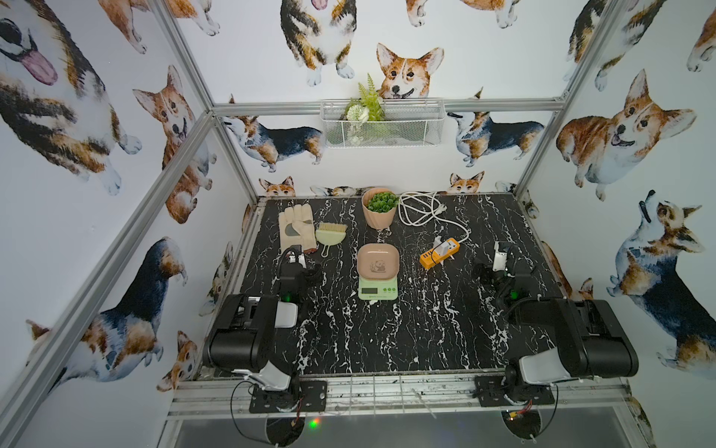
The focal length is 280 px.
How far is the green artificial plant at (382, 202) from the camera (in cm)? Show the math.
Real size ≈ 11.4 cm
Opposite edges: (369, 208), (396, 195)
Apparent size = √((396 − 369)² + (208 − 195)²) = 30 px
Distance = focal length × real size / apparent size = 280 × 11.4 / 30 = 106.4 cm
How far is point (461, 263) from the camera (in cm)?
102.6
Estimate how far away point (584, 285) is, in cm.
91.2
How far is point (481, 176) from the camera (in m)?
1.22
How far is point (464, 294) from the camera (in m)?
0.95
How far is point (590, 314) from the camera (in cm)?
51.9
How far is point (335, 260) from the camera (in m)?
1.04
